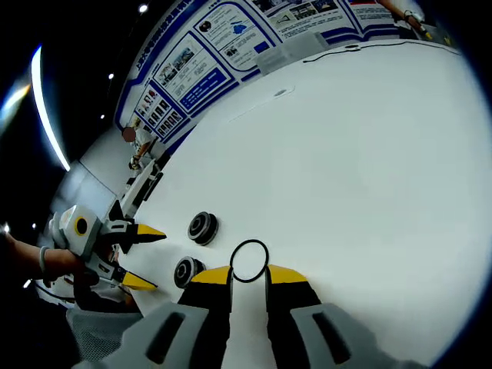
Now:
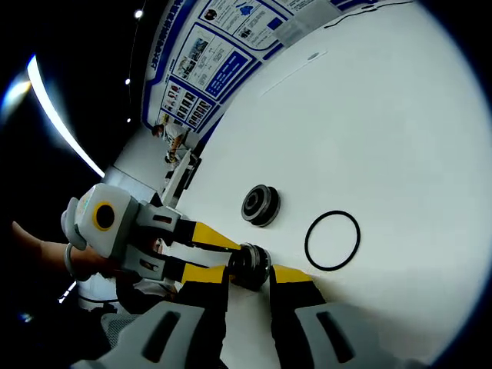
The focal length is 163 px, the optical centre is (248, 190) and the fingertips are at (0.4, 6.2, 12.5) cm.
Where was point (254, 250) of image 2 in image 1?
[193, 263]
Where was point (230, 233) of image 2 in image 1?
[178, 247]
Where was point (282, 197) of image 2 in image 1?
[220, 223]
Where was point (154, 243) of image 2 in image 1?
[111, 250]
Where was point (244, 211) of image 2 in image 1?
[189, 232]
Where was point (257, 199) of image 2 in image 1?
[199, 223]
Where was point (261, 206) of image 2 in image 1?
[202, 229]
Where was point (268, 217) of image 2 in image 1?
[208, 238]
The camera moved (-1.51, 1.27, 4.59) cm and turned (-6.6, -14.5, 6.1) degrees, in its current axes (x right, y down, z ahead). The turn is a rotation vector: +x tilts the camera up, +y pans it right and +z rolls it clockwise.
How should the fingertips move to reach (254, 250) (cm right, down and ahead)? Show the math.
Same point in image 1: (193, 263)
Lens distortion: too large to triangulate
Depth ≈ 13.3 cm
Right of the camera ≈ 0.4 cm
Down from the camera ≈ 5.1 cm
From the fingertips = (right, down, depth) - fingertips = (0.4, 5.1, 13.3) - (0.4, 6.2, 12.5) = (0.0, -1.1, 0.8) cm
Would the fingertips close on that exact spot? maybe
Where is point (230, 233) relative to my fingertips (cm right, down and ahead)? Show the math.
Same point in image 1: (178, 247)
Lens distortion: too large to triangulate
Depth ≈ 21.1 cm
Right of the camera ≈ -2.5 cm
Down from the camera ≈ 5.8 cm
From the fingertips = (right, down, depth) - fingertips = (-2.5, 5.8, 21.1) - (0.4, 6.2, 12.5) = (-2.9, -0.4, 8.6) cm
Would the fingertips close on that exact spot? no
